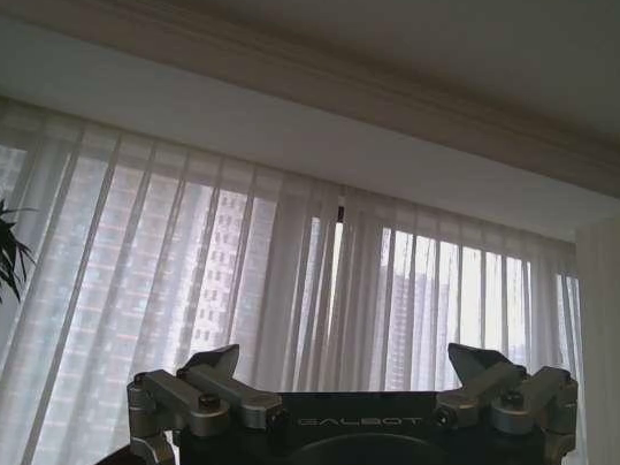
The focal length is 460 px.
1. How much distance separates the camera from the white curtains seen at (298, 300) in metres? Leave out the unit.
2.50
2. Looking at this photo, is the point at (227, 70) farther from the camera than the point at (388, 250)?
no
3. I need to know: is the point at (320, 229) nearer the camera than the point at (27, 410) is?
no
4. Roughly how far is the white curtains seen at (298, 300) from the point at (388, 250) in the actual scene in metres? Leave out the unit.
0.66
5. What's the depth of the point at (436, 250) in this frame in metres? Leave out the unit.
2.86
